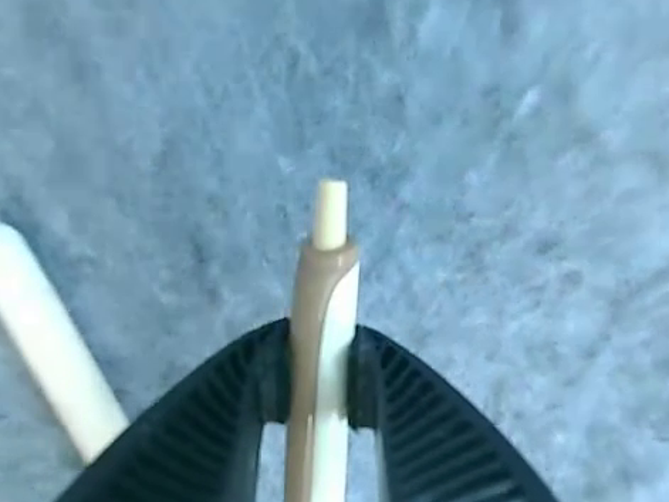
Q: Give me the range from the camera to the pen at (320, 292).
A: 11.7 cm
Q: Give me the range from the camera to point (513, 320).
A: 15.8 cm
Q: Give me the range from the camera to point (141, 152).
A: 14.6 cm
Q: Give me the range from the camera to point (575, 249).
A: 15.2 cm
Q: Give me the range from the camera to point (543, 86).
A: 14.1 cm
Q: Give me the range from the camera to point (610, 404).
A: 16.4 cm
